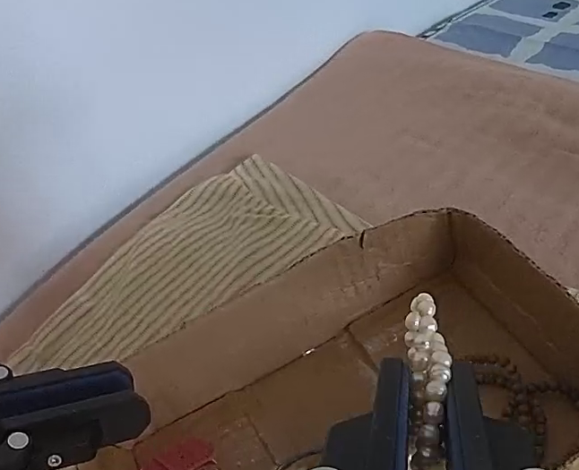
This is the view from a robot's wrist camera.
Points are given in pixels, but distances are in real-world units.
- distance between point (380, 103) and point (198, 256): 25 cm.
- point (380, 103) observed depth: 54 cm.
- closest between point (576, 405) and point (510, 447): Point (510, 447).
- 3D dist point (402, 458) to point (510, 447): 2 cm.
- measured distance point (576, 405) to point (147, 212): 38 cm.
